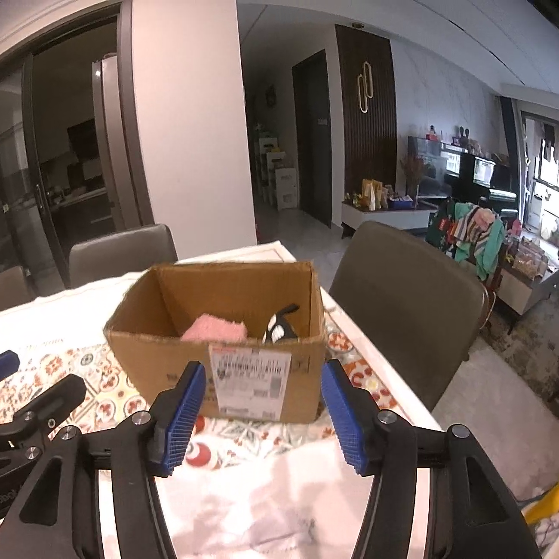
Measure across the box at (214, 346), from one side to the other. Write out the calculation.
True span: about 20.1 cm
Opposite edges: (214, 263), (215, 417)
Apparent span = sqrt((215 - 214)^2 + (417 - 263)^2) = 154 px
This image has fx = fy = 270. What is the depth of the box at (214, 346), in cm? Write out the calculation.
Distance from the camera = focal length * true span / apparent span = 270 * 20.1 / 154 = 35.2 cm
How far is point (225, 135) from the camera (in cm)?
124.0
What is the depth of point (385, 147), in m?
2.202
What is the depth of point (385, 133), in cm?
210.8
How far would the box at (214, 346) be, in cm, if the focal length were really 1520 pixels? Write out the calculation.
Distance from the camera = focal length * true span / apparent span = 1520 * 20.1 / 154 = 198.4 cm
